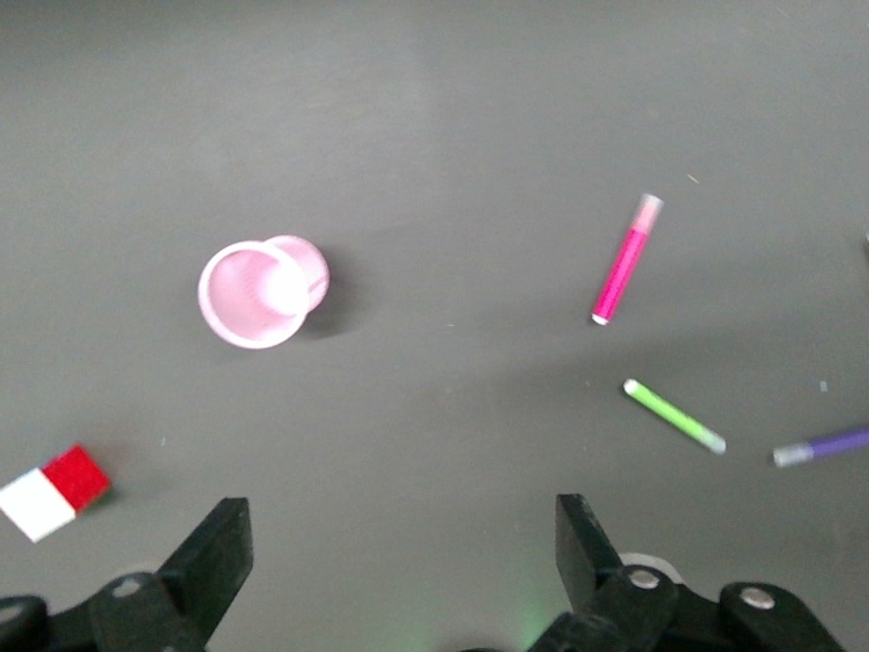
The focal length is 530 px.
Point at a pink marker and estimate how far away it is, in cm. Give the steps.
Position in the image: (649, 207)
Opposite edges: (598, 323), (655, 197)
Apparent size = √((655 - 598)² + (323 - 197)²) = 138 px
Actual size ≈ 13.4 cm
Depth = focal length · actual size / apparent size = 530 · 13.4 / 138 = 51.5 cm
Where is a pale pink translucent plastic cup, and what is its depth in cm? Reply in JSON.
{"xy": [261, 288], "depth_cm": 53.3}
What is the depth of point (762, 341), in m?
0.548
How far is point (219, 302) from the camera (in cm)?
46.3
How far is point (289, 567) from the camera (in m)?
0.626
